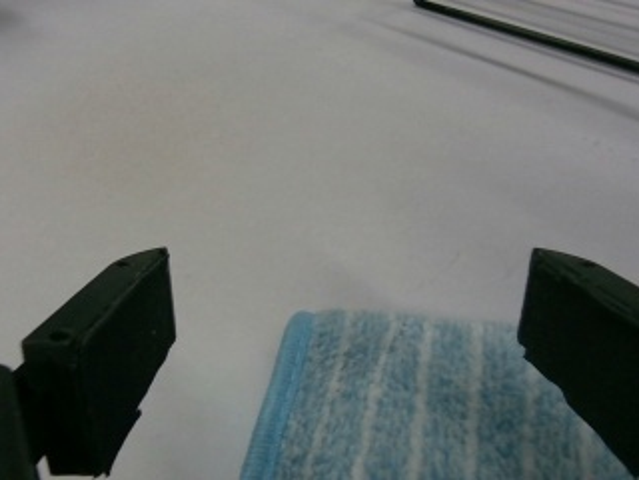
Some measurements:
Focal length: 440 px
larger camera distance pixel (88, 107) or the cloth at pixel (402, 399) = Pixel (88, 107)
camera range to pixel (248, 359) = 15.5 centimetres
nearest to cam (pixel (338, 371)|pixel (236, 171)) = Pixel (338, 371)
deeper of pixel (398, 353) and pixel (24, 271) = Pixel (24, 271)
distance between the cloth at pixel (402, 399) and pixel (236, 171) = 13.0 centimetres
pixel (334, 137) depth from viewpoint = 21.2 centimetres
